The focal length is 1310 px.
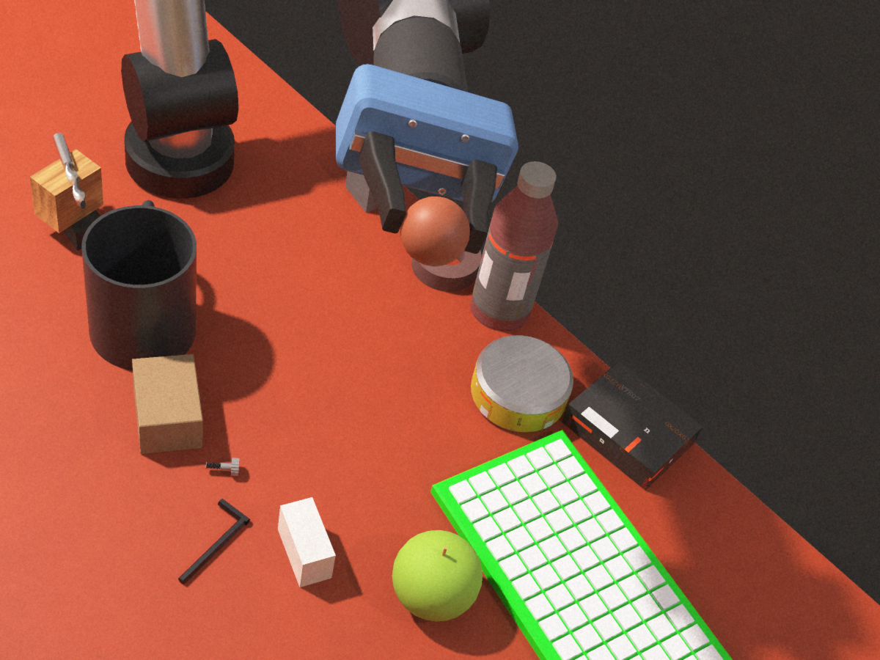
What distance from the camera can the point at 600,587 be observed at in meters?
1.020

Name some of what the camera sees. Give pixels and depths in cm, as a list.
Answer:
- hex key [219, 543]: 100.6 cm
- box [631, 424]: 111.0 cm

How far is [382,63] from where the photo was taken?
85.7 centimetres

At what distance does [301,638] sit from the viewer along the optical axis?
0.972 meters

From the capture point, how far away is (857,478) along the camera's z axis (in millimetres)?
2298

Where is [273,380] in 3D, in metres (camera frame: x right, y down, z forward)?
(-0.142, 0.043, 1.119)

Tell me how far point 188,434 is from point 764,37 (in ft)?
7.851

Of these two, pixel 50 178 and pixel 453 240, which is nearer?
pixel 453 240

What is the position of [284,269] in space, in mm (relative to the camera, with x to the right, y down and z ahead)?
(-143, -55, 1200)

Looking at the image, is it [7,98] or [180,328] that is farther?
[7,98]

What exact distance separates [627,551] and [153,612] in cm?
37.0

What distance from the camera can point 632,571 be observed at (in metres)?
1.035

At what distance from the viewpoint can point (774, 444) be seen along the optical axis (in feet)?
7.609

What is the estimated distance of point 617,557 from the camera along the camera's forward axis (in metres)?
1.038

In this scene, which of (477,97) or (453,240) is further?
(477,97)

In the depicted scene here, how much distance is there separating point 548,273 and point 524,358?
1385mm

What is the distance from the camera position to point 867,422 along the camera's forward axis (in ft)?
7.822

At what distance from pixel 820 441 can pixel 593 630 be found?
57.41 inches
